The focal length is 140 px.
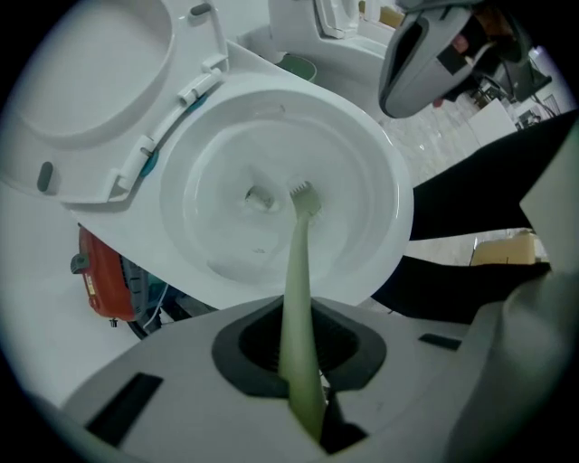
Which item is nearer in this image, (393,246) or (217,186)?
(393,246)

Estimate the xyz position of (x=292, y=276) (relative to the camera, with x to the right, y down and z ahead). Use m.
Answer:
(0.001, 0.036, 0.105)

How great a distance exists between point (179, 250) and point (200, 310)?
582 mm

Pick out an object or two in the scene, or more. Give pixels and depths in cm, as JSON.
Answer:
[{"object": "toilet brush", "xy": [297, 271], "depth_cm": 10.7}]

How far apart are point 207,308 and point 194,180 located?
1.898 ft

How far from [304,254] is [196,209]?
0.763 ft

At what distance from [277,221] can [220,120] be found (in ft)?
0.833

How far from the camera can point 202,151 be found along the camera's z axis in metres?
0.226

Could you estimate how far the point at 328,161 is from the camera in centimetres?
25.0

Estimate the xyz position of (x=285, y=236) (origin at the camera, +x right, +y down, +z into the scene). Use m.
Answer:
(-0.013, 0.012, 0.288)

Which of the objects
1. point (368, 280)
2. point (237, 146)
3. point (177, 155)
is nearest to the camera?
point (368, 280)

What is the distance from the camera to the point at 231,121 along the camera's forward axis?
0.222m

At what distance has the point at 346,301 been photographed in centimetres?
13.8

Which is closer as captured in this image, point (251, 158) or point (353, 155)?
point (353, 155)

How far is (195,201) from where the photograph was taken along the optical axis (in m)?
0.233

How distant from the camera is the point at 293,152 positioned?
0.912 feet

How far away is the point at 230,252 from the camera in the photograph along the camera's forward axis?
22.5 cm

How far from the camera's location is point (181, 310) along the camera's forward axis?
1.639 ft
